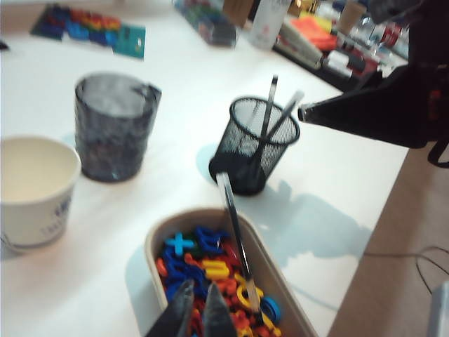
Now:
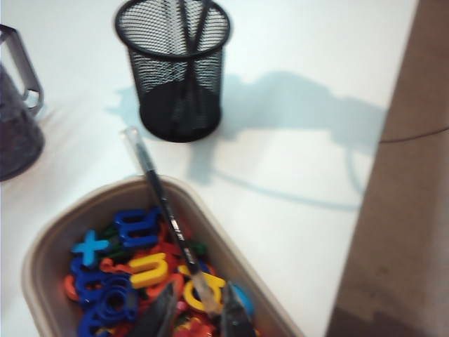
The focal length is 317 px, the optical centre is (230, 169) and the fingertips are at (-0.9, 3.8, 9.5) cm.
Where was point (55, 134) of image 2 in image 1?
[149, 163]
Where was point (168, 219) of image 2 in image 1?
[238, 240]
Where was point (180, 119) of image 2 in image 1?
[241, 177]
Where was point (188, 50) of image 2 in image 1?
[263, 137]
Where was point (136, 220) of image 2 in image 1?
[209, 235]
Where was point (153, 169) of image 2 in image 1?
[233, 205]
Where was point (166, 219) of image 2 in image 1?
[236, 239]
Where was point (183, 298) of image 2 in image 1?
[236, 295]
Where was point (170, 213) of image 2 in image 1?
[240, 235]
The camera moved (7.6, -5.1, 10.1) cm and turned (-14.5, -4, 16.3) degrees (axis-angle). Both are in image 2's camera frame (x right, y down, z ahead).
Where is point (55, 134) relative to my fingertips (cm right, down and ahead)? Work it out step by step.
Same point in image 1: (149, 163)
Lens distortion: small
Without the rotation = (149, 163) rotated by (14.5, 4, -16.3) degrees = (160, 103)
Disparity in x = 160 − 55 = 105 px
Pixels from centre = 160 − 230 = -70 px
Depth = (focal length × move right − pixels from centre × move ahead) / disparity = (317 × 7.6 − (-70) × 10.1) / 105 = (2409.2 − (-707)) / 105 = 3116.2 / 105 = 29.7 cm
Right of the camera ≈ -16.2 cm
Down from the camera ≈ -3.2 cm
From the fingertips = (right, down, depth) − fingertips = (-16.2, -3.2, 29.7) − (-0.9, 3.8, 9.5) = (-15.3, -7.0, 20.2) cm
Between the fingers? no
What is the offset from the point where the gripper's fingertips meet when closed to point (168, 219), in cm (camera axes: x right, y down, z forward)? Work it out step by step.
Same point in image 1: (238, 240)
Lens distortion: small
Without the rotation = (238, 240) rotated by (14.5, 4, -16.3) degrees = (268, 152)
Disparity in x = 268 − 168 = 100 px
Pixels from centre = 268 − 230 = 38 px
Depth = (focal length × move right − pixels from centre × move ahead) / disparity = (317 × 7.6 − 38 × 10.1) / 100 = (2409.2 − 383.8) / 100 = 2025.4 / 100 = 20.3 cm
Right of the camera = (x − centre x) × depth / focal length = (168 − 230) × 20.3 / 317 = -4.0 cm
Down from the camera = (y − centre y) × depth / focal length = (219 − 169) × 20.3 / 317 = 3.2 cm
From the fingertips = (right, down, depth) − fingertips = (-4.0, 3.2, 20.3) − (-0.9, 3.8, 9.5) = (-3.1, -0.6, 10.8) cm
Between the fingers? no
